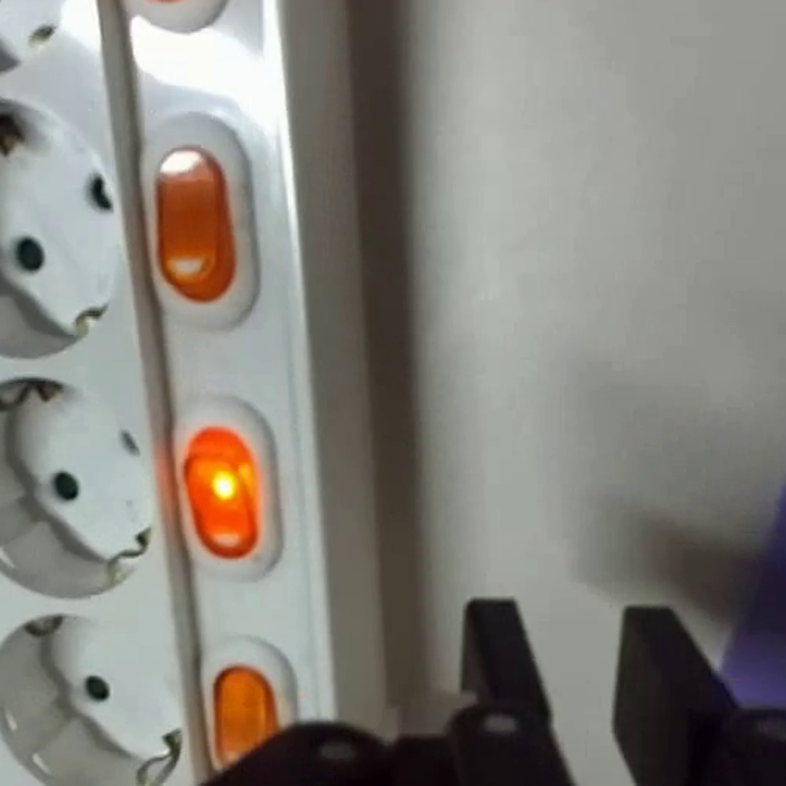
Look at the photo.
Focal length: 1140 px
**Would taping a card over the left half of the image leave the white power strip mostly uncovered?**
no

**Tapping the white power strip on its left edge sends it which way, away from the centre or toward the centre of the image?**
toward the centre

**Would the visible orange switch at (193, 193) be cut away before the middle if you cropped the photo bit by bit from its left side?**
yes

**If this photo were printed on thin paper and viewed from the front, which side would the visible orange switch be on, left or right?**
left

